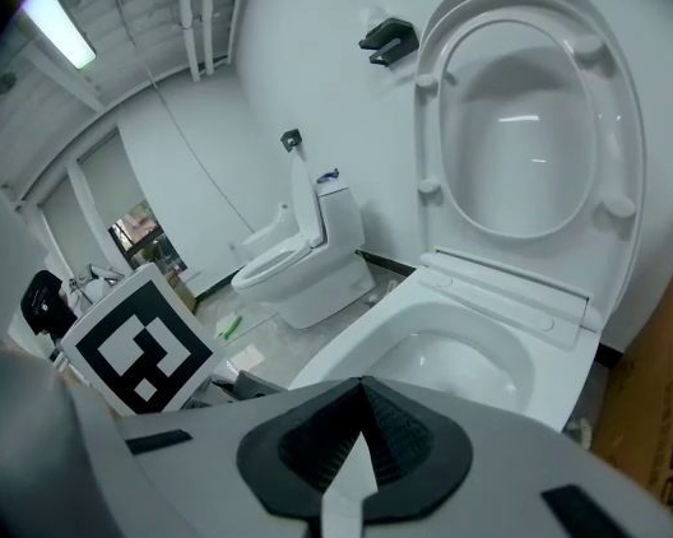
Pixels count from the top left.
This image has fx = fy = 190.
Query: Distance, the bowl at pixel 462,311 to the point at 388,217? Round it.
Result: Estimated: 31 inches.
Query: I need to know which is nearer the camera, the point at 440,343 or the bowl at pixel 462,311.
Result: The bowl at pixel 462,311 sits closer.
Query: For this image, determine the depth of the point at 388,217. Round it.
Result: Its depth is about 39 inches.
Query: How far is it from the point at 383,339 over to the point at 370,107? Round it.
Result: Estimated: 36 inches.
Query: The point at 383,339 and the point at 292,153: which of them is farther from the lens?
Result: The point at 292,153 is the farther one.
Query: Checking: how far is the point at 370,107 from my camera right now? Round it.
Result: 28 inches or so.
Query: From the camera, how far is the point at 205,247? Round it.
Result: Maybe 88 inches.
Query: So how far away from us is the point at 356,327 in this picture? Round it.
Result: It's 14 inches away.
